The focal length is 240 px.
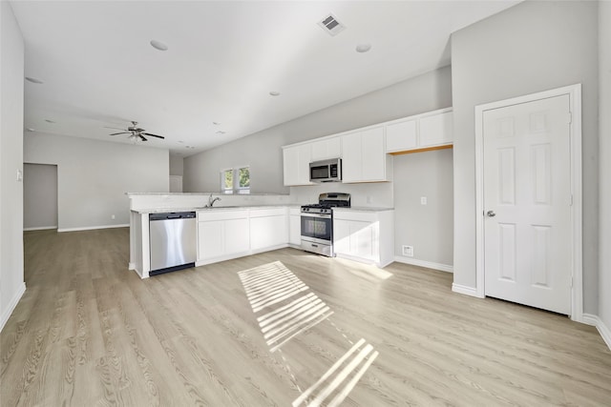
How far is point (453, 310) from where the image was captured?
2316 mm

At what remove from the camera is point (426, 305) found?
2426 mm

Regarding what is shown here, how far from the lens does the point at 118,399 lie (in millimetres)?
1304

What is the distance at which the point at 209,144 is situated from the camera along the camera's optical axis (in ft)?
28.0

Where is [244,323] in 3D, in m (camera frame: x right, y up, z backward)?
(-0.54, -1.08, -2.11)

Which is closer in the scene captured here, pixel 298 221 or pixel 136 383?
pixel 136 383

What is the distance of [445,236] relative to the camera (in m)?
3.45

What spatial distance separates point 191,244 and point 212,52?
107 inches

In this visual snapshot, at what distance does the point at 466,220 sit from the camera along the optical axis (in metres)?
2.70

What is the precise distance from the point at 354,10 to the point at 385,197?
8.69ft

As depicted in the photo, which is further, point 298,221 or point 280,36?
point 298,221

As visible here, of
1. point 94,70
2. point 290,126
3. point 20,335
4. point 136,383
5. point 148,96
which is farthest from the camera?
point 290,126

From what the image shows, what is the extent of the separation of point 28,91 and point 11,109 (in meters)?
2.98

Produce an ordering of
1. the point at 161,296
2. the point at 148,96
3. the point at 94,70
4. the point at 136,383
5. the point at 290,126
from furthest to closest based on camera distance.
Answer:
the point at 290,126, the point at 148,96, the point at 94,70, the point at 161,296, the point at 136,383

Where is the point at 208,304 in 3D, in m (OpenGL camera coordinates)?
(-1.02, -1.06, -2.48)

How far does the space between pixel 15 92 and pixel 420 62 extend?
15.8ft

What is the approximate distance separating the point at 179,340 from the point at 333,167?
11.2 feet

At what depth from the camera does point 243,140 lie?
24.6 ft

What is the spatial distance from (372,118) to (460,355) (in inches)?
144

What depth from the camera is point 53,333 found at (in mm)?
1950

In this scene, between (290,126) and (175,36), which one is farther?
(290,126)

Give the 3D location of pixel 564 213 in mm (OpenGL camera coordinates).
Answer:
(2353, -95, -2139)

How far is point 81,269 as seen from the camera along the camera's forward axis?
3664mm
